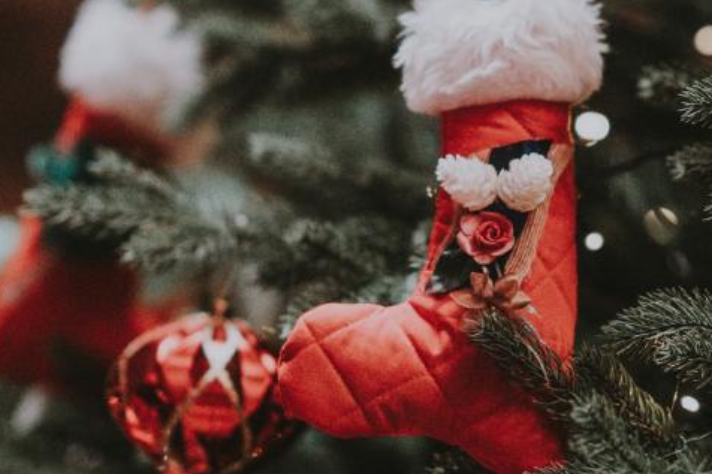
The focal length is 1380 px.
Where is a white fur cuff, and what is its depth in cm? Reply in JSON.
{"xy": [500, 44], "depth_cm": 54.5}
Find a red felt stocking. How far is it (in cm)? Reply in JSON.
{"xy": [473, 226], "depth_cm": 53.9}
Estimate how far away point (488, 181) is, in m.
0.537
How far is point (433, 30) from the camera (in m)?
0.564
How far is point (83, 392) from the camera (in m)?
0.787
